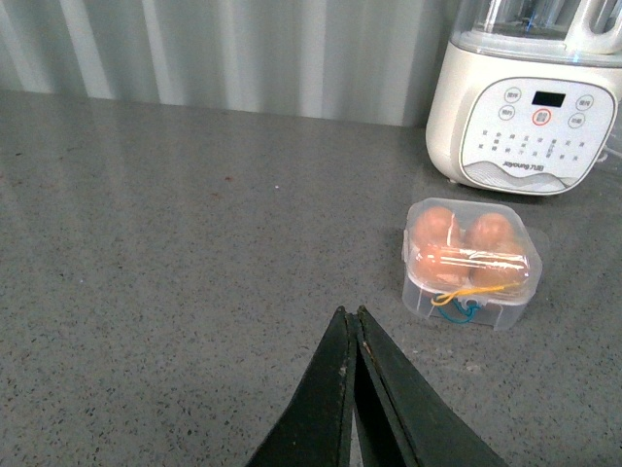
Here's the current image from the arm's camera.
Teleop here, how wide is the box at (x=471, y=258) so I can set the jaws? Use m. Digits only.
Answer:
0.103
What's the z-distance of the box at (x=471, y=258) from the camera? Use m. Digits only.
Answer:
0.295
